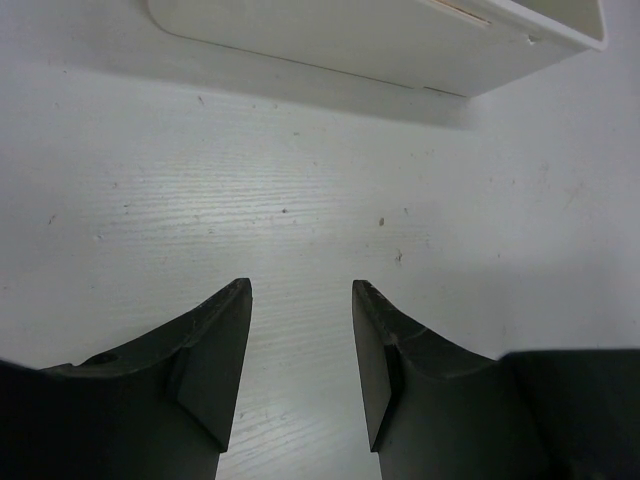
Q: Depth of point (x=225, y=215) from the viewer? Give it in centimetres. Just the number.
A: 20.3
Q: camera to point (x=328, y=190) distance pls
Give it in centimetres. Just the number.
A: 23.9
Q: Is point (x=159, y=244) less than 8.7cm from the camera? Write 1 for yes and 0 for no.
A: 0
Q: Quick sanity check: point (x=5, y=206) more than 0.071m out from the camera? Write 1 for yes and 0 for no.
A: 1
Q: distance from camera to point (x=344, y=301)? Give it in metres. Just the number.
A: 0.234
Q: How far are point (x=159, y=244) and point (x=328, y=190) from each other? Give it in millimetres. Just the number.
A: 103
